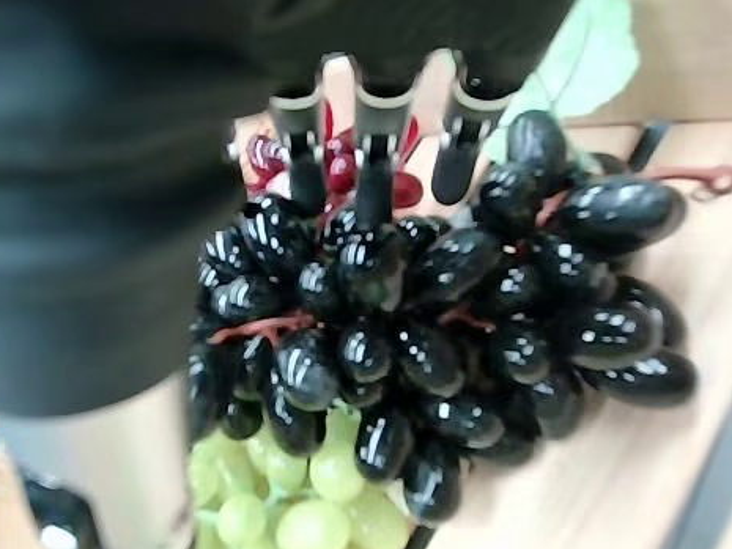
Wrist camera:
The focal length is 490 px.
Question: How far back from the lens is the spot at pixel 731,117? Give it in cm. Digits only.
Answer: 22

Question: How far back from the lens is the spot at pixel 444,362? Give it in cm. Digits only.
Answer: 15

Question: Camera-to-spot at pixel 569,60 range? Give it in cm. Digits only.
Answer: 22

Question: For this photo, is the spot at pixel 406,13 or the spot at pixel 643,195 closer to the camera?
Answer: spot at pixel 406,13

